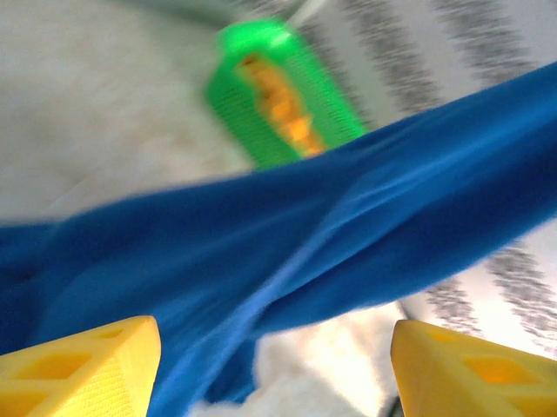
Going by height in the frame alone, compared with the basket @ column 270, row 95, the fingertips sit lower.
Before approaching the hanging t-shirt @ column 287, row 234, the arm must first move 0.5cm to the right and 0.5cm up.
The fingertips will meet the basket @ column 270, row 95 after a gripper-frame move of 0.7cm to the left, 1.3cm up and 38.5cm forward.
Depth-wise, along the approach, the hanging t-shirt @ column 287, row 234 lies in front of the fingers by 4.6cm.
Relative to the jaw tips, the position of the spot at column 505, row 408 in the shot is lower.
